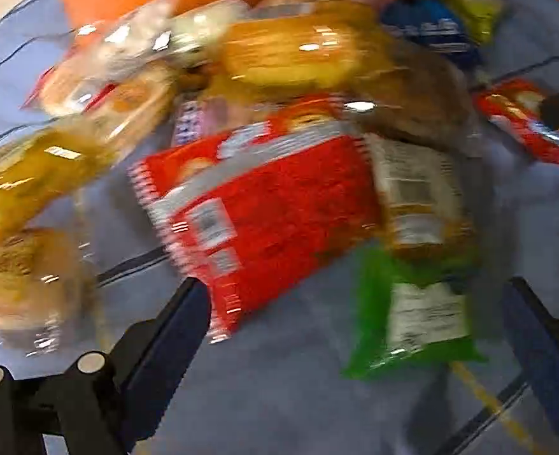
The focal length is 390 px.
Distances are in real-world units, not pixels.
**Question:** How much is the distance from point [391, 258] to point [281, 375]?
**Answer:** Around 77 mm.

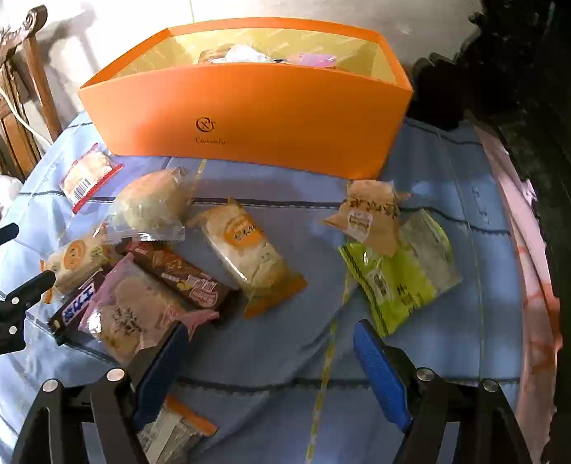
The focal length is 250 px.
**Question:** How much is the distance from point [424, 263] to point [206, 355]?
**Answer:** Around 182 mm.

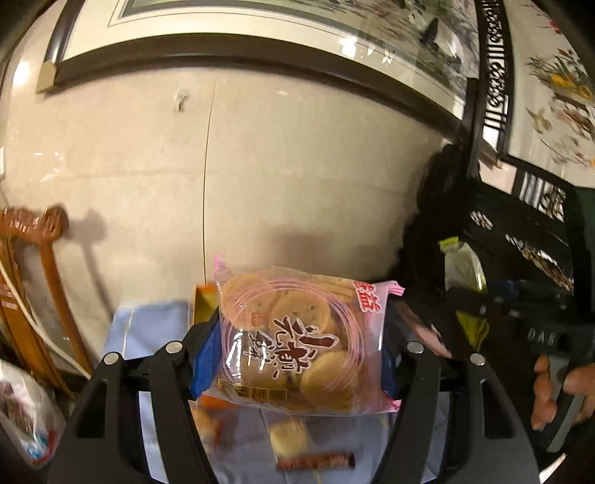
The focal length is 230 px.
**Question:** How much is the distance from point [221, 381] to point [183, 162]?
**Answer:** Around 389 mm.

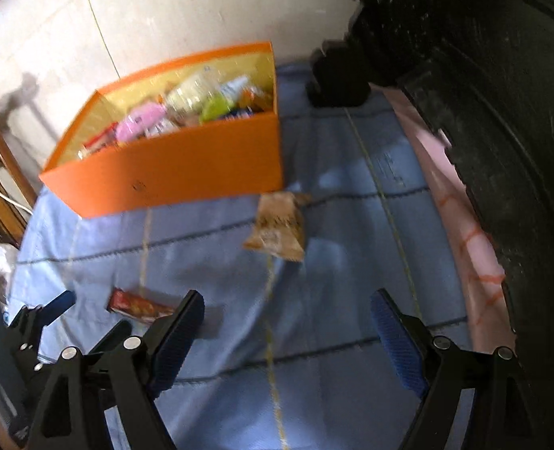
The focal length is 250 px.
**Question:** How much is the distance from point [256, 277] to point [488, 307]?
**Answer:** Around 269 mm.

